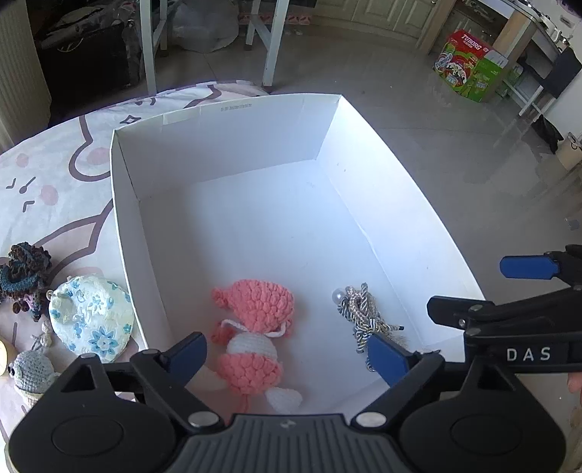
the white box seen at (227, 144) range from camera (mm) ... 315
dist the pink crochet doll seen at (255, 335) to point (399, 314) (mm) ... 180
depth reading for the pink crochet doll seen at (255, 335) (mm) ... 230
measured depth of the floral pouch seen at (91, 317) (mm) ... 215
point (399, 314) camera distance (mm) ... 313
farther from camera (point (349, 330) vs point (232, 372)) ... point (349, 330)
